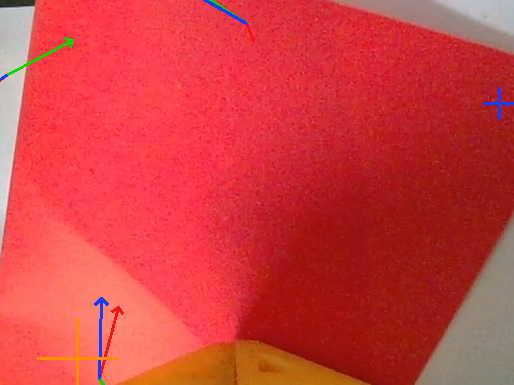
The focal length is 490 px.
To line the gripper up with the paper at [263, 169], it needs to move 0.004m right.
